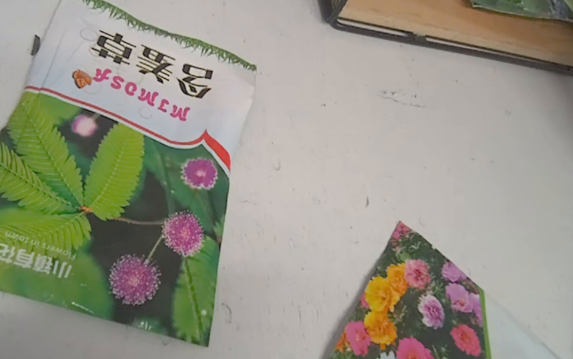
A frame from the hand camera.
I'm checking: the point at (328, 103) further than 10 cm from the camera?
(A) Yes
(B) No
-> A
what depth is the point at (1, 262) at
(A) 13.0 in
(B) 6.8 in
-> B
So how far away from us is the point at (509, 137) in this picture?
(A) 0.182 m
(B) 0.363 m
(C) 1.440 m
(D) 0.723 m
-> B
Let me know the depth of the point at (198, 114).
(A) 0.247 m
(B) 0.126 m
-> A
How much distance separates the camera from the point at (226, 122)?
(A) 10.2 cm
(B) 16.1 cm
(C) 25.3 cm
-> C
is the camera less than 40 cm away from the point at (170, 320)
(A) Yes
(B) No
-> A
